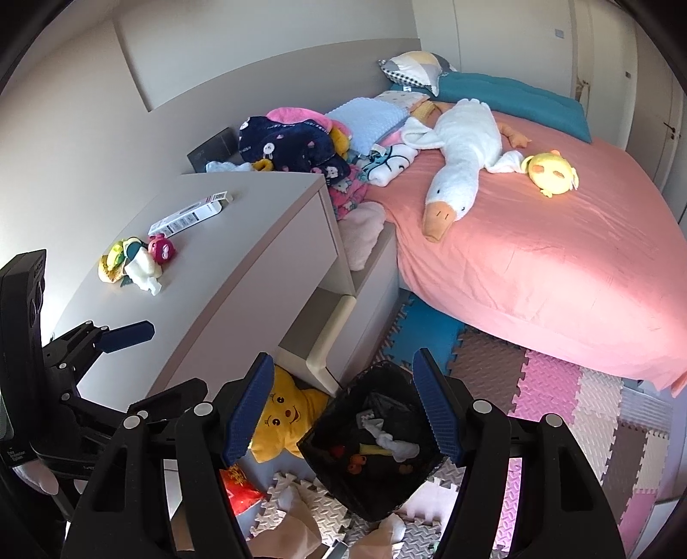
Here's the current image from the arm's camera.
Could you work out the distance between the spot at pixel x=424, y=468 and the spot at pixel x=510, y=200?
a. 841 millimetres
b. 428 millimetres
c. 1652 millimetres
Answer: a
Of the spot at pixel x=490, y=280 and the spot at pixel x=220, y=216, which lies nearer to the camera?
a. the spot at pixel x=220, y=216
b. the spot at pixel x=490, y=280
Answer: a
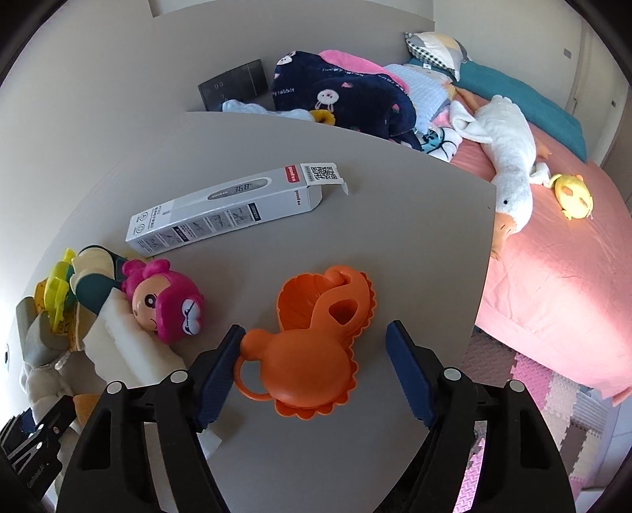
Could you work out the distance between the spot at pixel x=211, y=389 and the spot at pixel x=371, y=204?
a. 254 millimetres
b. 151 millimetres
Answer: b
Of the spot at pixel x=228, y=174 and the spot at pixel x=320, y=411, which lies nearer to the camera?
a. the spot at pixel x=228, y=174
b. the spot at pixel x=320, y=411
Answer: b
